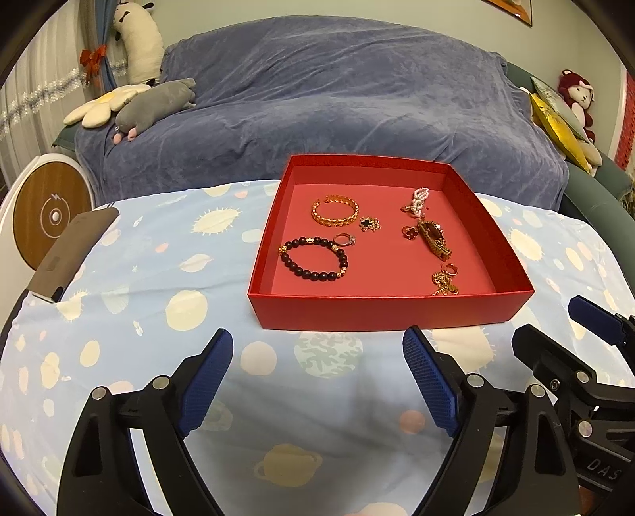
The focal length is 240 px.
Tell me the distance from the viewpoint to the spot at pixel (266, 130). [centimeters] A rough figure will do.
~67 cm.
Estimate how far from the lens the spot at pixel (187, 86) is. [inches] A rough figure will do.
~33 in.
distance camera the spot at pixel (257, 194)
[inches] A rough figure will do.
~13 in.
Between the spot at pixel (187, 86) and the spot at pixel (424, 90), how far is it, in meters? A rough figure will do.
~1.13 m.
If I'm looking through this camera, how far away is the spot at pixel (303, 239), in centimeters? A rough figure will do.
~26 cm.
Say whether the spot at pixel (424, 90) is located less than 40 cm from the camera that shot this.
No.
